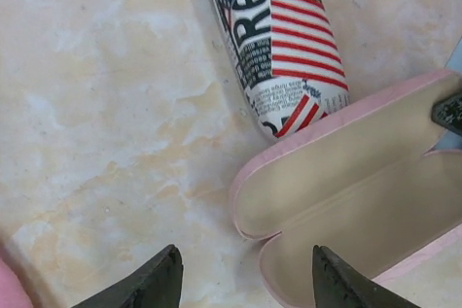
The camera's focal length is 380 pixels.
1. how far forward along the approach axis is the flag-printed case at [275, 52] relative to the finger tips
Roughly is fine.
~12 centimetres
2. Gripper aimed at the flag-printed case at [275, 52], within 3.9 centimetres? Yes or no?
Yes
